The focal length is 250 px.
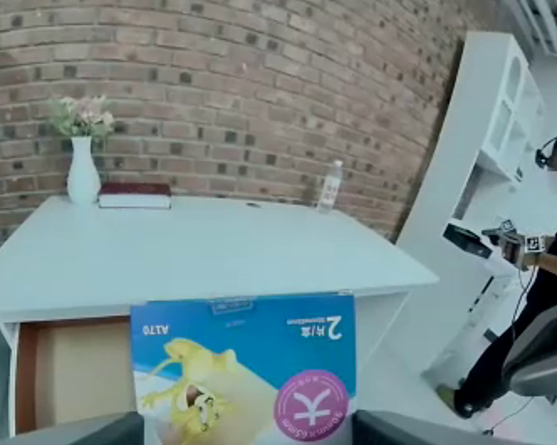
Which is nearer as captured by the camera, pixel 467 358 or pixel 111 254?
pixel 111 254

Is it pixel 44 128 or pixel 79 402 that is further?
pixel 44 128

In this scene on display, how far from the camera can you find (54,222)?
1.893ft

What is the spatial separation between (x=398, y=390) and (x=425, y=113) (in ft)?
5.502

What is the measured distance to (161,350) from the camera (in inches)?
2.73

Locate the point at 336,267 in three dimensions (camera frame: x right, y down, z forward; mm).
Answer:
(170, 127, 726)

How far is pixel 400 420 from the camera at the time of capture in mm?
58

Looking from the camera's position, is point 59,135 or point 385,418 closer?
point 385,418

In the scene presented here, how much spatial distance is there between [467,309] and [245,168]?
1.406m

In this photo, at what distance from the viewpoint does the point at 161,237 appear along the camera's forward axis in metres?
0.634

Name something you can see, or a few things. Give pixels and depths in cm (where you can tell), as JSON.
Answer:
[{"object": "drawer", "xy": [71, 373], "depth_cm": 42.0}, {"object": "small bandage packet", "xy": [247, 418], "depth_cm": 6.6}, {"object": "person", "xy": [556, 271]}]

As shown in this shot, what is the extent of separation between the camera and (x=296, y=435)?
67 millimetres

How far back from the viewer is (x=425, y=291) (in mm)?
1477

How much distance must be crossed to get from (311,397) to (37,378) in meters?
0.724

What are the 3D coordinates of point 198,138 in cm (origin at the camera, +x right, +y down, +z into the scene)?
(-29.5, -33.0, 96.1)

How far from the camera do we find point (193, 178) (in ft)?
3.290

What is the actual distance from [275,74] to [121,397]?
1204 mm

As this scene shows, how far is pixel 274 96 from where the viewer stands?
1.041m
